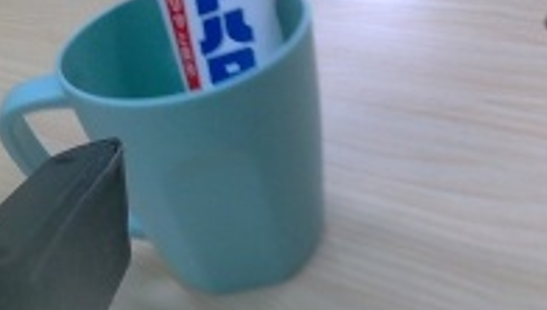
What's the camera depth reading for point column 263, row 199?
20.7 centimeters

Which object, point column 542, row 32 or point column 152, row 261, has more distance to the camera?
point column 542, row 32

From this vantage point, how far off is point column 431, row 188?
26.8 centimeters

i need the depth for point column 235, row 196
20.3 centimeters

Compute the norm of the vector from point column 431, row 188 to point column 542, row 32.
14.5 centimeters

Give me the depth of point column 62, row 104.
20.8 centimeters

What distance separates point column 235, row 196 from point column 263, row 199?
1.0 centimeters

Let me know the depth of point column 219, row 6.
19.8 centimeters

